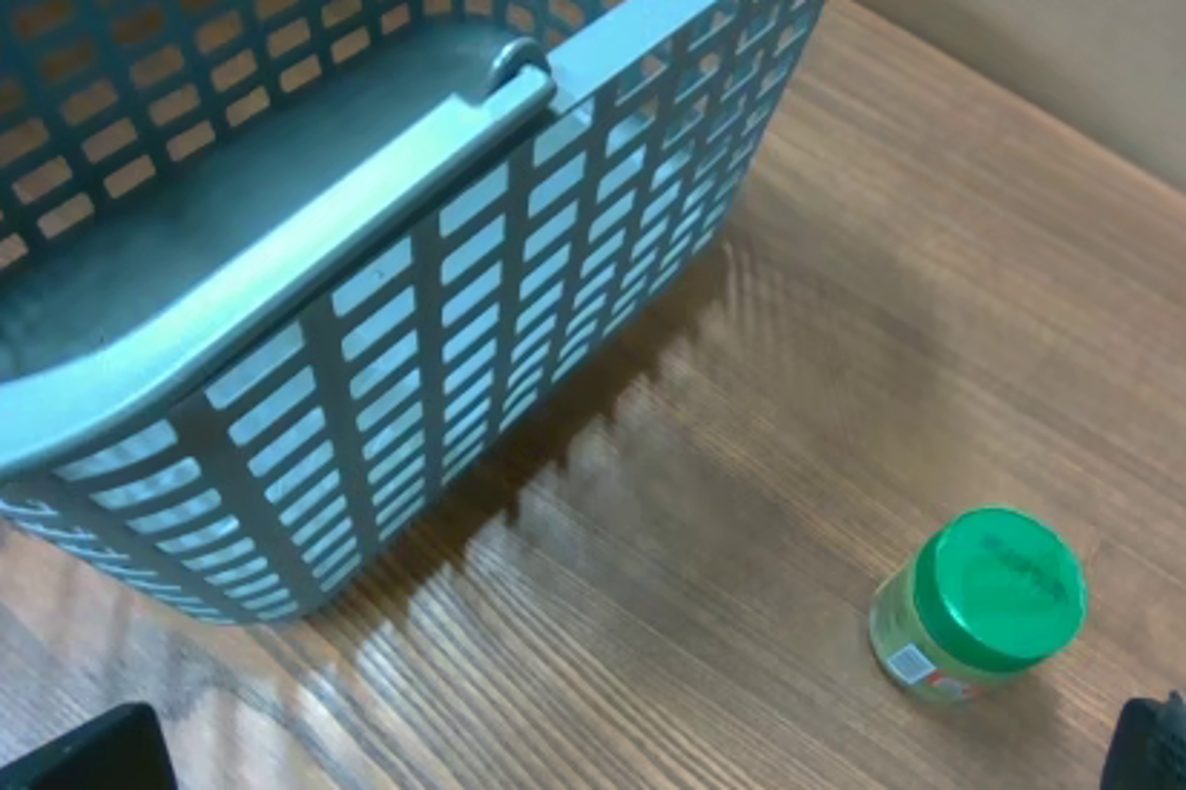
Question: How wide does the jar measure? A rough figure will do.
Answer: 6cm

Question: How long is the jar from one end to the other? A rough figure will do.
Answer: 10cm

